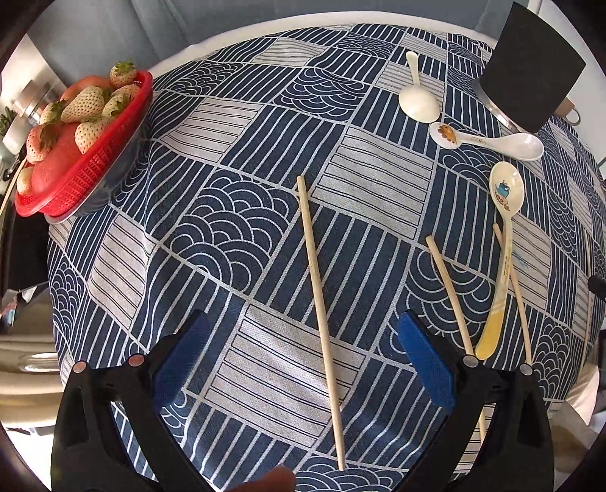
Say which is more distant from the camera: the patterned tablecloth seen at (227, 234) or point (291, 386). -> The patterned tablecloth seen at (227, 234)
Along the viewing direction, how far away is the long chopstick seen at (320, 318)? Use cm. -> 12.6 cm
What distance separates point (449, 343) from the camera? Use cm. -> 7.5 cm
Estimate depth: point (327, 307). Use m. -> 0.129 m
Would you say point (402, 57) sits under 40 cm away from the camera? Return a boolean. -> True
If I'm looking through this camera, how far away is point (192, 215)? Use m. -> 0.151 m
